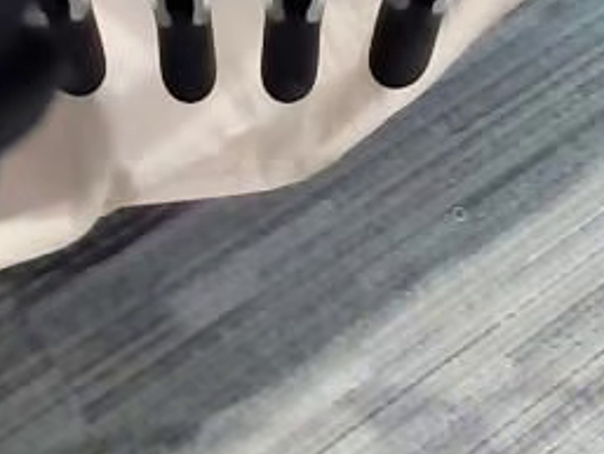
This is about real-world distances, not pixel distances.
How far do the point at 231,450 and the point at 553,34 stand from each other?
511 millimetres

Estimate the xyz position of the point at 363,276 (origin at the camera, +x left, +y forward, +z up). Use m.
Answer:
(-0.050, 0.611, -0.041)

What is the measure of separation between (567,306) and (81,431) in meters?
0.404

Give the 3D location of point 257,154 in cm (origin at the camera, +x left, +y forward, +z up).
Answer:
(1.9, 30.0, 3.0)

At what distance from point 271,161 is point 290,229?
1.011 feet

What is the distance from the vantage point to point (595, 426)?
58.5 cm

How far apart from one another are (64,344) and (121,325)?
0.146 ft

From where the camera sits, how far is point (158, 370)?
55.9cm

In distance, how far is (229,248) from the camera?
606 mm

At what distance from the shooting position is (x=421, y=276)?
2.026 ft

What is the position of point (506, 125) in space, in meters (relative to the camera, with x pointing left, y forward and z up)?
(-0.189, 0.693, 0.094)

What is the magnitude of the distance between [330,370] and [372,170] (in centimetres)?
18.6

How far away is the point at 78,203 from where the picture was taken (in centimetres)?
21.7

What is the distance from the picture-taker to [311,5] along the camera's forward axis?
0.553ft

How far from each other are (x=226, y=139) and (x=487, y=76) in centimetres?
51.9

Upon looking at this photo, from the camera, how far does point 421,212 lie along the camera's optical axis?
0.642 meters

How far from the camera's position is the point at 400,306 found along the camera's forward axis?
0.604 metres

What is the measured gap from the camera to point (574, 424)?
584mm

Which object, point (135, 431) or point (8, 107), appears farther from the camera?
point (135, 431)
